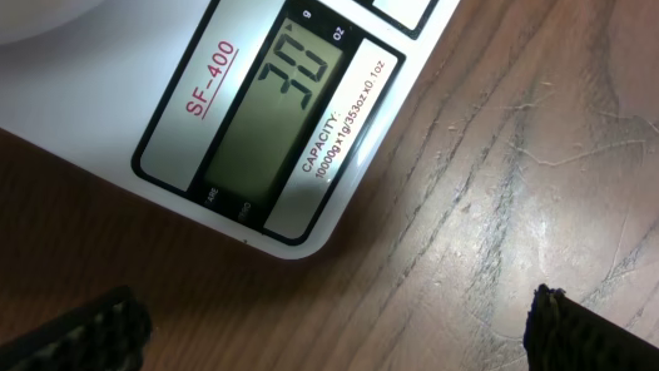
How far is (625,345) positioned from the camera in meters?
0.068

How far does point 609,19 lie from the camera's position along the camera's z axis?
140 mm

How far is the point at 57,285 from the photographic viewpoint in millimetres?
142

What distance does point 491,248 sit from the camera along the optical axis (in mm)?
151

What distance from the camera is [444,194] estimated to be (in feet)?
0.480

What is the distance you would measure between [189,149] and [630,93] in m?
0.156

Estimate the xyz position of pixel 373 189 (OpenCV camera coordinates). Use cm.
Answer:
(1.6, 0.1, 14.4)

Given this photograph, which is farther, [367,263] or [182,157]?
[367,263]

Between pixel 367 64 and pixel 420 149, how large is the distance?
0.038 metres

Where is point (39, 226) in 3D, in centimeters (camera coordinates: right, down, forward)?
(-9.7, 1.4, 13.9)

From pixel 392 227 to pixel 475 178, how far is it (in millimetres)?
35

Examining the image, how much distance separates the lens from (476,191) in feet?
0.482

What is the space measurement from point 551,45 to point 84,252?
0.585ft

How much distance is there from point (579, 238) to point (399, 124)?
0.083m

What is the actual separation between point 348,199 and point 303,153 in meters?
0.021

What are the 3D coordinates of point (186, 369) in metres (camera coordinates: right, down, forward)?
(-0.052, 0.066, 0.150)

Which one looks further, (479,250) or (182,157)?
(479,250)

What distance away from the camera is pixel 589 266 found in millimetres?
154

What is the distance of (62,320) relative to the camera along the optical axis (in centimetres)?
7.6

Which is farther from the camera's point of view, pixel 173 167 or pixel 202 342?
pixel 202 342

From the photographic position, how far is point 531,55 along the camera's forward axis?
0.461 ft
